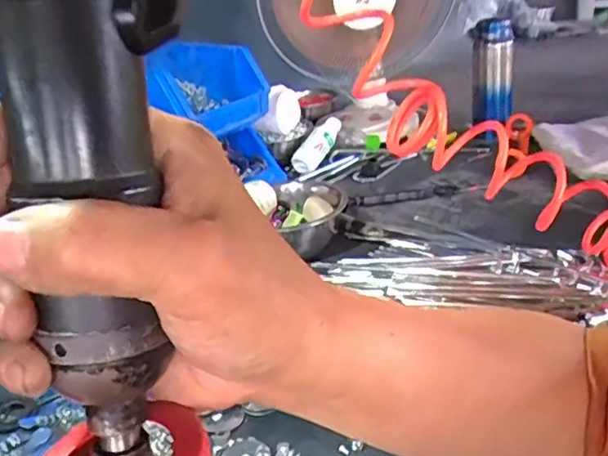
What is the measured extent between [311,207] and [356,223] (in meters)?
0.077

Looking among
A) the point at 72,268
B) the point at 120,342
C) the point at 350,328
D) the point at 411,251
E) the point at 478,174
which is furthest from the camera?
the point at 478,174

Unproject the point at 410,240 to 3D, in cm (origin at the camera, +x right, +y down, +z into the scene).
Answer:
(15.4, 1.8, 85.8)

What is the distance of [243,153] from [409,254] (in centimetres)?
48.3

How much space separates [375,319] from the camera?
0.679 feet

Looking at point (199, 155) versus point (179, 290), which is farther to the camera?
point (199, 155)

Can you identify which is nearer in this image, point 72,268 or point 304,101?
point 72,268

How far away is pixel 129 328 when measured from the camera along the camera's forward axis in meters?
0.158

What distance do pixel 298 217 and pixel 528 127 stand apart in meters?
0.687

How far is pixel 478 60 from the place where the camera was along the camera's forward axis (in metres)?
1.524

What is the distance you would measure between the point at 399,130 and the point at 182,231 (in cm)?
52.5

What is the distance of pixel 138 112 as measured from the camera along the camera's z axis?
0.164 metres

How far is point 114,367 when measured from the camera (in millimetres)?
158

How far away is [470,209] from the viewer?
3.238ft

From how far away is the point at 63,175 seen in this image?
0.509 ft

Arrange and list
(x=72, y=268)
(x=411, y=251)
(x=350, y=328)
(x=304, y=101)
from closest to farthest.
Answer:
(x=72, y=268), (x=350, y=328), (x=411, y=251), (x=304, y=101)

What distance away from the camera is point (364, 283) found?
30.66 inches

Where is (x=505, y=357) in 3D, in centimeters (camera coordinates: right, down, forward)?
(8.7, 5.6, 25.5)

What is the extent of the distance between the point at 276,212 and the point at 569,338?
708 millimetres

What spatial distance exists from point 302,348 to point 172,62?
1096 millimetres

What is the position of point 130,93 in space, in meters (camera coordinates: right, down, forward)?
(-0.047, -0.036, 0.159)

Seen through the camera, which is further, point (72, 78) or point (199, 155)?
point (199, 155)

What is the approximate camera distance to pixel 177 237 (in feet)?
0.474
